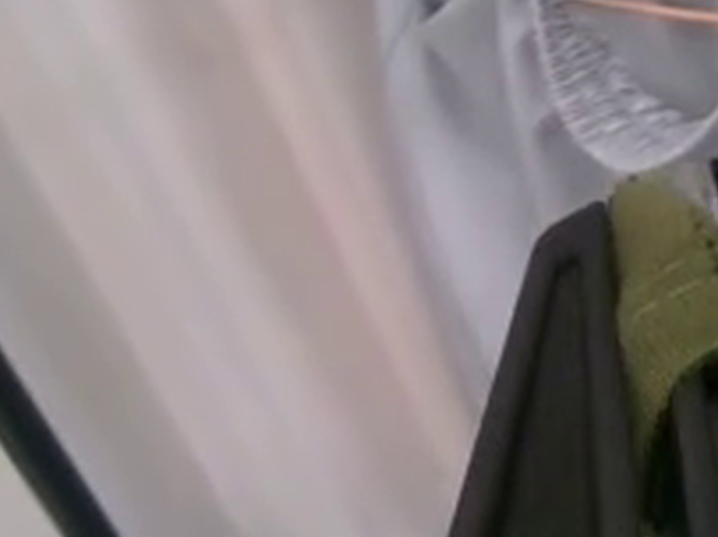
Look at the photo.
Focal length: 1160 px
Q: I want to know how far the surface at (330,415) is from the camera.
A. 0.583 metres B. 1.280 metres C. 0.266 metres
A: B
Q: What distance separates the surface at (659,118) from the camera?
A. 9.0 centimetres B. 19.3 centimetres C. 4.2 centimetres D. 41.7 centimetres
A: D
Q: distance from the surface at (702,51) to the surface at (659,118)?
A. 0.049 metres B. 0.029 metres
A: B
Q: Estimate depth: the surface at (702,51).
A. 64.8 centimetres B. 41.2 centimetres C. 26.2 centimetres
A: B
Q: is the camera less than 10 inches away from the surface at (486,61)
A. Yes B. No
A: B
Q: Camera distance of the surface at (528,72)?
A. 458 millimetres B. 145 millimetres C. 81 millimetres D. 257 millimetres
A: A
